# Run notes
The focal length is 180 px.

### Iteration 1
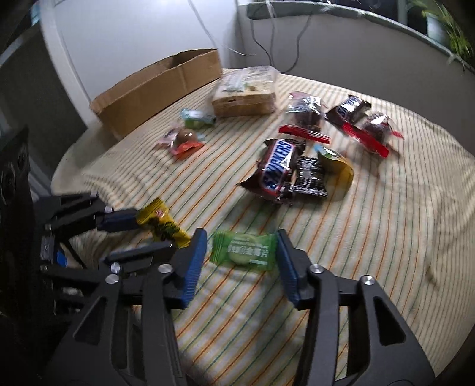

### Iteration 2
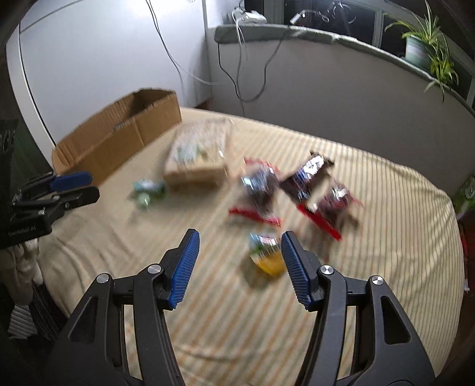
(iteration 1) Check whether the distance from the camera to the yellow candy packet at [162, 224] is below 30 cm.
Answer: yes
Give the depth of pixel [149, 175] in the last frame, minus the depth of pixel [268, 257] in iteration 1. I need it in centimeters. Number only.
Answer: 13.2
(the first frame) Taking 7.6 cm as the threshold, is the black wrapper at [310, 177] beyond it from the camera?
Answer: yes
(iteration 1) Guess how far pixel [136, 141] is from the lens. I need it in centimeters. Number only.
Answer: 22.9
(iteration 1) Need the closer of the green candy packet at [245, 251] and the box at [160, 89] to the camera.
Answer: green candy packet
